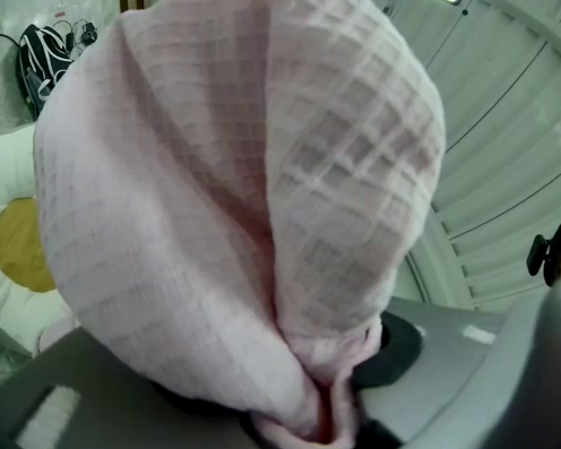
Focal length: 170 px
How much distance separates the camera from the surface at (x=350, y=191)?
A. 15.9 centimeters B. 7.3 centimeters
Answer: B
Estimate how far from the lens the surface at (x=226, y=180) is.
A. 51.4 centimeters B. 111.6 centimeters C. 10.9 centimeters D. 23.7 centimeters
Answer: C
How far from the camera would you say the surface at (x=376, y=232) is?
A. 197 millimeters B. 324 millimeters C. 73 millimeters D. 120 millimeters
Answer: C
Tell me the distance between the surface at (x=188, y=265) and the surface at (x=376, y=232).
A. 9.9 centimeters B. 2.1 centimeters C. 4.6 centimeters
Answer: A
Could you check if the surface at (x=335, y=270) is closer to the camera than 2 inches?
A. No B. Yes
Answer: A
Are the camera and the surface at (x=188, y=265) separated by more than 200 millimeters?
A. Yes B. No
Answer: B
